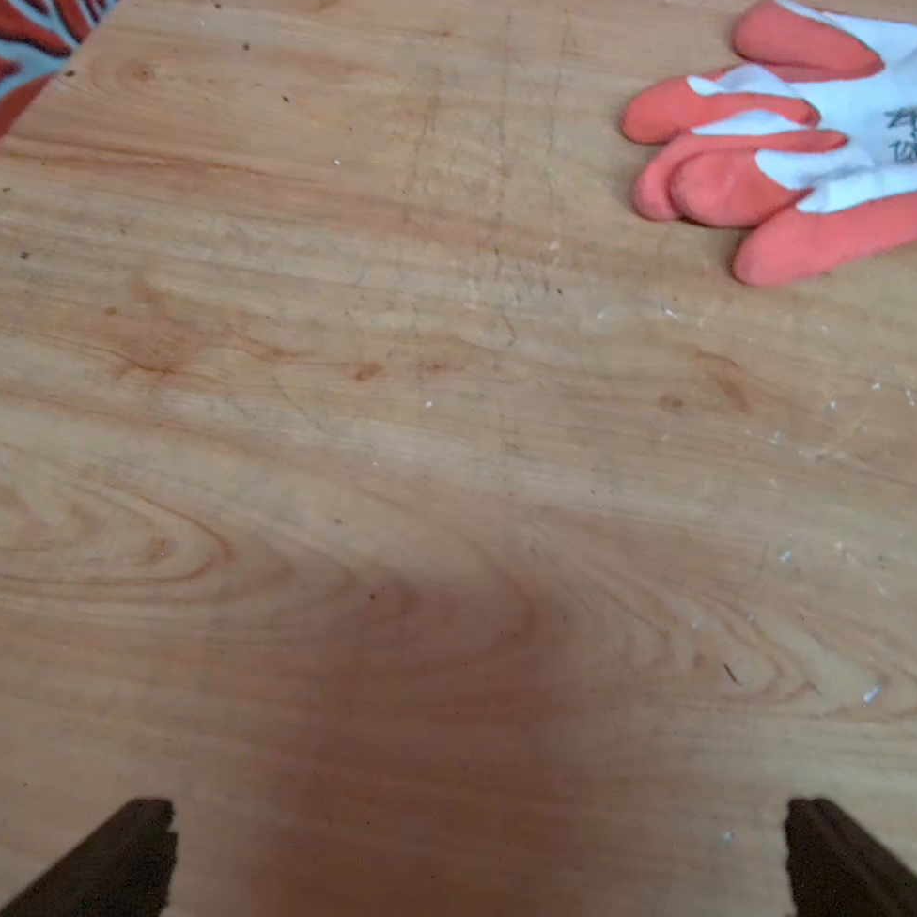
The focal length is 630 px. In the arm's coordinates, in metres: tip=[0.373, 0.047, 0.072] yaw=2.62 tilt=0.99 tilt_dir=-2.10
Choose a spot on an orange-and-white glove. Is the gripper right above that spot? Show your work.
Orange-and-white glove: at (878, 133)
Where the gripper would land: (469, 837)
Offset right in the picture ≈ 0.153 m
Offset up in the picture ≈ 0.212 m
Picture right, in the arm's axes = (cos(yaw), sin(yaw)) = (cos(2.62), sin(2.62)) = (-0.867, 0.498)
Picture up, in the arm's axes = (-sin(yaw), cos(yaw)) = (-0.498, -0.867)
Move = offset right × picture right + offset up × picture up = 0.153 × (-0.867, 0.498) + 0.212 × (-0.498, -0.867) = (-0.238, -0.108) m
Target = tip + move = (0.373, 0.047) + (-0.238, -0.108) = (0.135, -0.061) m
Distance to move = √((-0.238)² + (-0.108)²) = 0.261 m
Lined up (within 0.02 m)? 0.261 ≥ 0.02, so no
